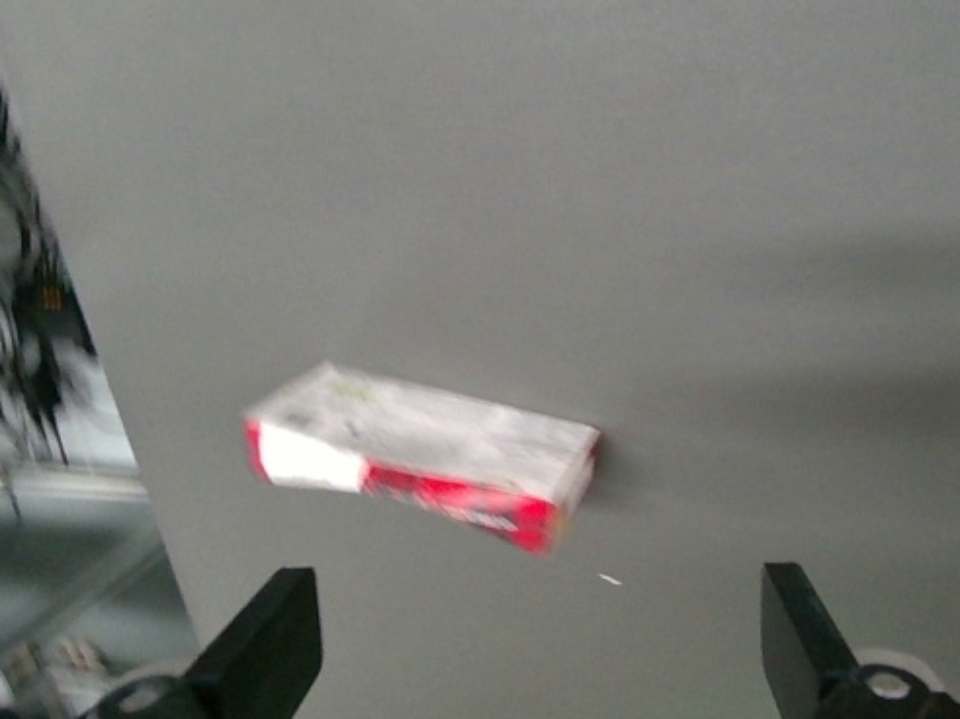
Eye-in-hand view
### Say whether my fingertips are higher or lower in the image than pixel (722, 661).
higher

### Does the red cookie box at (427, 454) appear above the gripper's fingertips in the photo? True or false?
true

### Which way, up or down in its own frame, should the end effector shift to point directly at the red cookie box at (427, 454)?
down

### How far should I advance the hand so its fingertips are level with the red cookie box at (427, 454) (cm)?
31 cm

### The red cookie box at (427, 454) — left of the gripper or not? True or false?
true

